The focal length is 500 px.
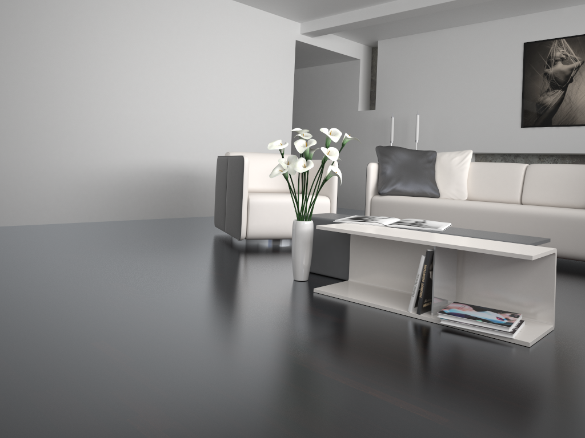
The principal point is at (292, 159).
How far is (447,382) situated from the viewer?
1.41 metres

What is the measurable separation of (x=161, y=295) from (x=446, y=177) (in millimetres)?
2959

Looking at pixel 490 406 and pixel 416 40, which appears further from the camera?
pixel 416 40

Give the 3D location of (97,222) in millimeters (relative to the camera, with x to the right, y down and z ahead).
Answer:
(-1805, 594, 4667)

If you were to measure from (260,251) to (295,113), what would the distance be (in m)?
5.24

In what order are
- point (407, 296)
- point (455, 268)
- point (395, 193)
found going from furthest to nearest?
point (395, 193)
point (407, 296)
point (455, 268)

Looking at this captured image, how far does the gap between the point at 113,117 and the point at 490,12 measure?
172 inches

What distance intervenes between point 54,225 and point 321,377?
3.64m

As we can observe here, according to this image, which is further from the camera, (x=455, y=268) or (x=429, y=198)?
(x=429, y=198)

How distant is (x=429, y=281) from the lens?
2034 millimetres

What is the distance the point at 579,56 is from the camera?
548 centimetres

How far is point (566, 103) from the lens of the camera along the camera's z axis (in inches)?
219

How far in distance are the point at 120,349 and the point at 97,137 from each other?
350cm

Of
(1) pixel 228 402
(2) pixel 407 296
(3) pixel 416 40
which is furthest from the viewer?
(3) pixel 416 40

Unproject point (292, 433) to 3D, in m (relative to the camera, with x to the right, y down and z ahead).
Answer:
(0.00, 0.61, 1.11)

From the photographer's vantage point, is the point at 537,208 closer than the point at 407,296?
No

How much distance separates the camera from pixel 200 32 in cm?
552

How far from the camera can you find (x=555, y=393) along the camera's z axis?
1367 millimetres

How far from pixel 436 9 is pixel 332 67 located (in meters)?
2.69

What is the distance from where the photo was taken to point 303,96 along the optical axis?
27.5 ft

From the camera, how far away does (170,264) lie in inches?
113

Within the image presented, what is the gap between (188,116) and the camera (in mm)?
5425

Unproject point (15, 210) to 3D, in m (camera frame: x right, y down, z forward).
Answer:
(-2.33, 0.44, 4.22)
